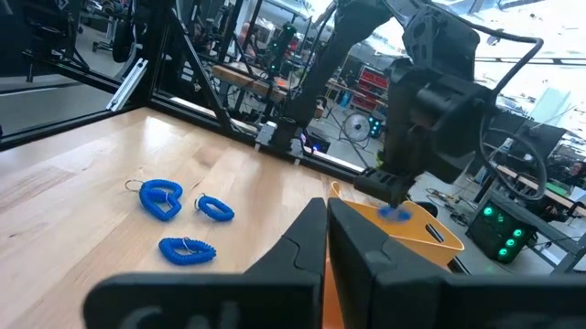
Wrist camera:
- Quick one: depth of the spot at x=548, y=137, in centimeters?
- Looking through the camera, the spot at x=548, y=137 is about 322.1 cm away.
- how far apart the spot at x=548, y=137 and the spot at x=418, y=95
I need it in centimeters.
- A straight line from the spot at x=548, y=137 to the spot at x=418, y=95 would be 392.7 cm long.
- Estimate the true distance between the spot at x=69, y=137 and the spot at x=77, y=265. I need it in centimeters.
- The direct distance between the spot at x=69, y=137 and the spot at x=77, y=265 works out to 30.6 cm.
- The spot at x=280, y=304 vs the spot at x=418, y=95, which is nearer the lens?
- When the spot at x=280, y=304 and the spot at x=418, y=95 are compared by distance to the camera, the closer is the spot at x=280, y=304.
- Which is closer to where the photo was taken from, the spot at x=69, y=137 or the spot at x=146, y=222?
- Of the two, the spot at x=69, y=137 and the spot at x=146, y=222, the one nearest the camera is the spot at x=146, y=222.
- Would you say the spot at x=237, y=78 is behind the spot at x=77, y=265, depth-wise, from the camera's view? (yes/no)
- Yes
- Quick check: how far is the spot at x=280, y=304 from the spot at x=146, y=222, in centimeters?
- A string stretched from the spot at x=280, y=304 to the spot at x=146, y=222 would measure 38.0 cm.
